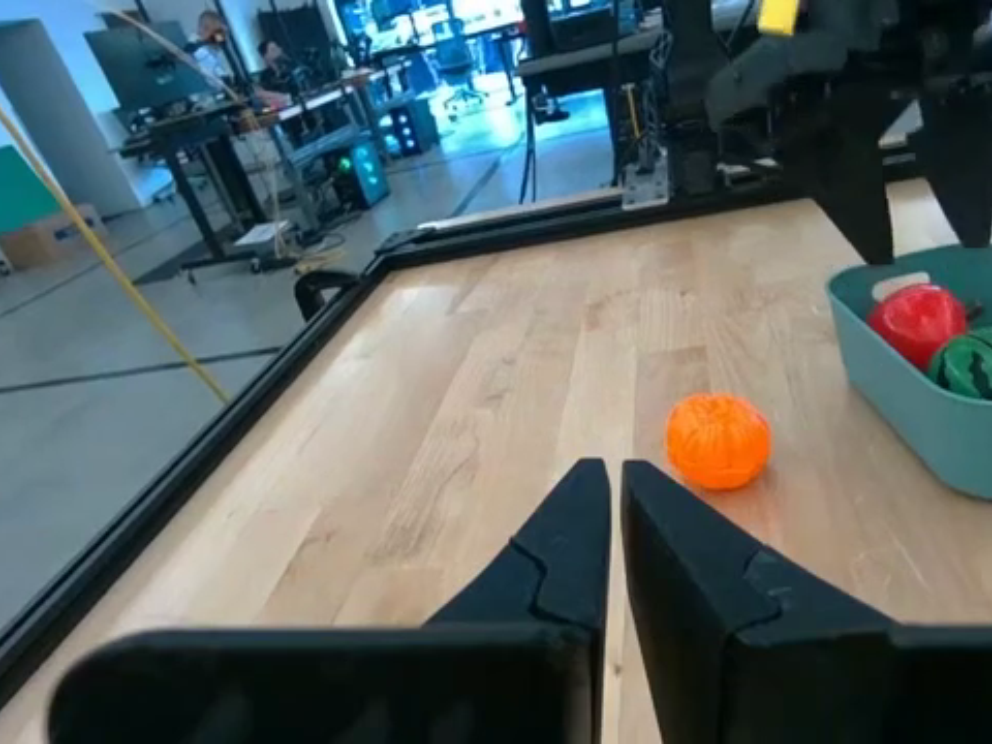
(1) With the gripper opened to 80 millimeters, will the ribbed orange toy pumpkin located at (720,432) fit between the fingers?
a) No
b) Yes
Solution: b)
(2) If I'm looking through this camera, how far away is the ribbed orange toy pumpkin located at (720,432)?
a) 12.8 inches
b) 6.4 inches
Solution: a)
